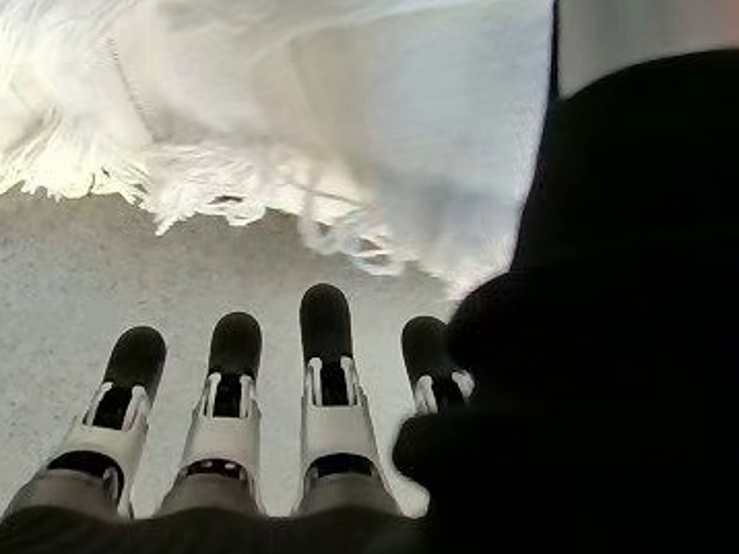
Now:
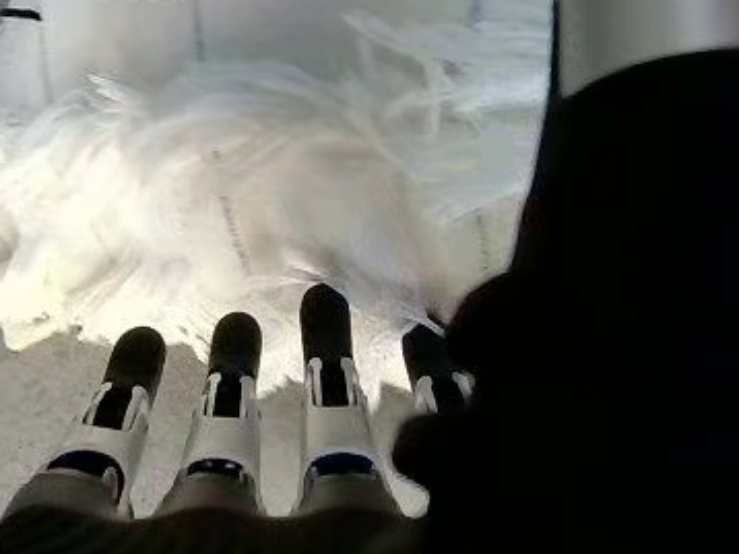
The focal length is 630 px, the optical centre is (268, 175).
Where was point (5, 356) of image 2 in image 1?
out of view
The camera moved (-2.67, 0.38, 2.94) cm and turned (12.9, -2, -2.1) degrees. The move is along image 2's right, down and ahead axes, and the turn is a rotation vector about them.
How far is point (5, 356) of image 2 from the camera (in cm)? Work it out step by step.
Same point in image 1: out of view, so can't triangulate
Depth by eye: about 29.8 cm
